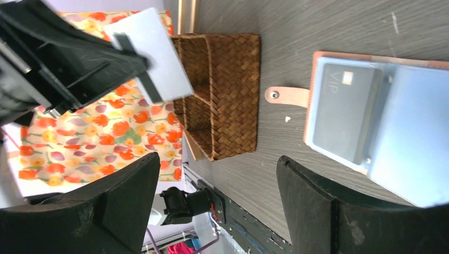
Poking the holder near (402, 132) so it moves away from the image's vertical centre line: left or right side?
1) right
2) left
-> 2
Assuming x increases rightward, does the holder near (402, 132) have a smaller x-coordinate than the image's centre pixel?
1) yes
2) no
-> 2
Does the VIP card near (344, 111) lie within pixel columns 0 to width / 2?
1) yes
2) no
-> 2
